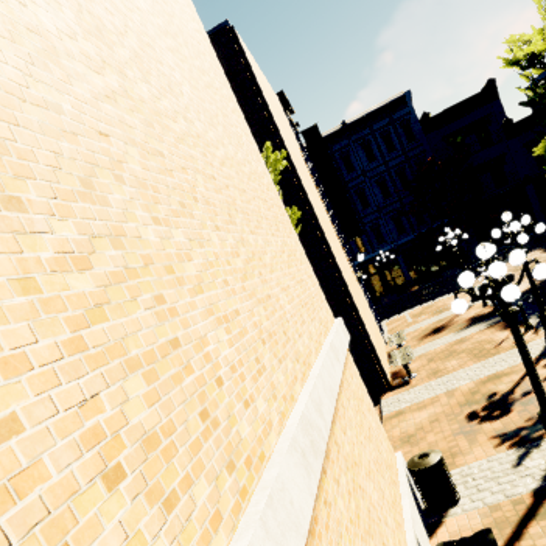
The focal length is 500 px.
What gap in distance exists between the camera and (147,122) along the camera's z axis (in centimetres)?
358

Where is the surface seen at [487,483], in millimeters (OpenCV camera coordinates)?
(3593, 3501, 7655)

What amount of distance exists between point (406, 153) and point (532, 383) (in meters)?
34.8

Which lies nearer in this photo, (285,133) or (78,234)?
(78,234)

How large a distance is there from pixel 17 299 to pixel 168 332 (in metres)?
0.89

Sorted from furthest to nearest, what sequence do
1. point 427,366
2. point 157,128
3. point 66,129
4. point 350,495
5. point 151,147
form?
1. point 427,366
2. point 350,495
3. point 157,128
4. point 151,147
5. point 66,129

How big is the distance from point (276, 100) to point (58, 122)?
1926cm

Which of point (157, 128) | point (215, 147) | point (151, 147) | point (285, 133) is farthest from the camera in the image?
point (285, 133)

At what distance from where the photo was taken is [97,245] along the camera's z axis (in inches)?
84.6

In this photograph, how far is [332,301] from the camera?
15.4 m

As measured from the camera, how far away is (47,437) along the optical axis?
1.35 metres

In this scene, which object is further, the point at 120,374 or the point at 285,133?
the point at 285,133

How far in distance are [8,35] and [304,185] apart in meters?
13.7

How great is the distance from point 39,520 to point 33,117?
5.30 ft

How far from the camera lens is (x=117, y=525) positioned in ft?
4.64

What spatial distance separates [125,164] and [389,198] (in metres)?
39.2

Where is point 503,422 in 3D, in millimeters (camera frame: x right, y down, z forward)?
(4744, 3077, 9628)

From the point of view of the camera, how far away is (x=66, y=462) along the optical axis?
137 cm

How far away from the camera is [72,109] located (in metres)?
2.57

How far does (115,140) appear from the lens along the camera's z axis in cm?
290

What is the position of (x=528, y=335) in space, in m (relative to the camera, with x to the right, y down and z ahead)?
(7.70, 1.92, 14.53)

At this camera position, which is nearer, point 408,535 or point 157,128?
point 157,128

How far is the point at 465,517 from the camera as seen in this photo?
703 cm
